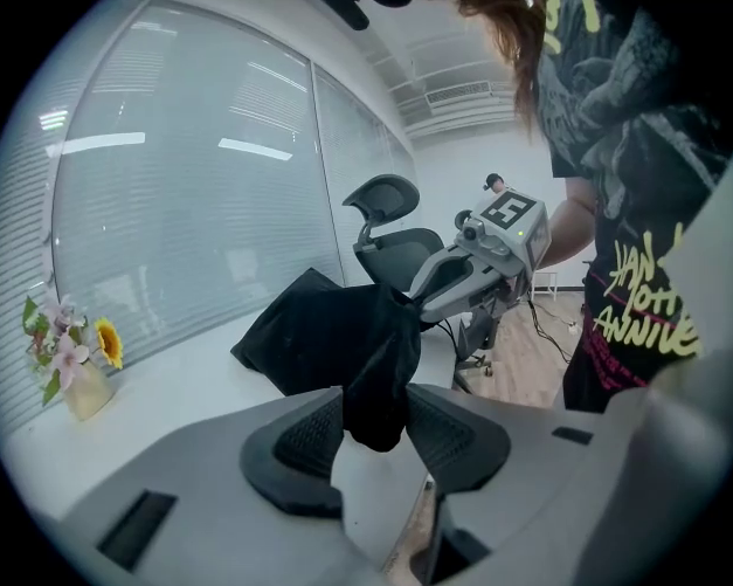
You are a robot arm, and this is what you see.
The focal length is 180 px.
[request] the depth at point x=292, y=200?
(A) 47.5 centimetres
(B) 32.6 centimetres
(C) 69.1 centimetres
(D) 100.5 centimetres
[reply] C
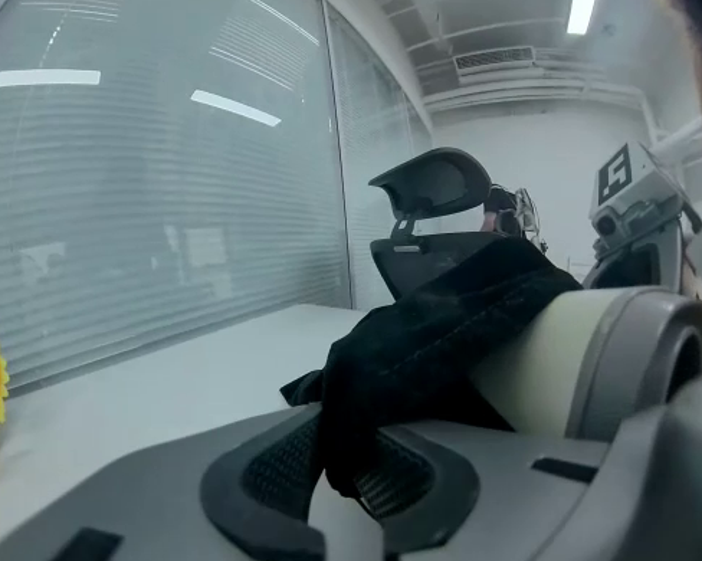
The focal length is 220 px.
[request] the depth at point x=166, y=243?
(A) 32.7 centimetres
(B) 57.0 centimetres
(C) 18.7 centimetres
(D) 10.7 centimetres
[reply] A
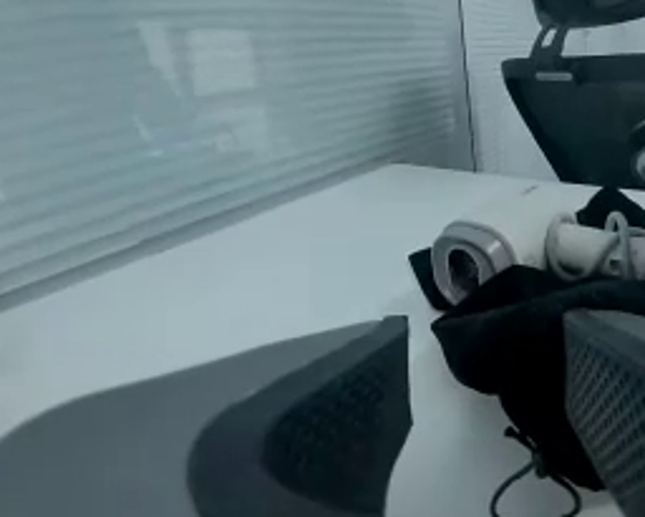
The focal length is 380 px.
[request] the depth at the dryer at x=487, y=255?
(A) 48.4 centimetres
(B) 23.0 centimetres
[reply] B
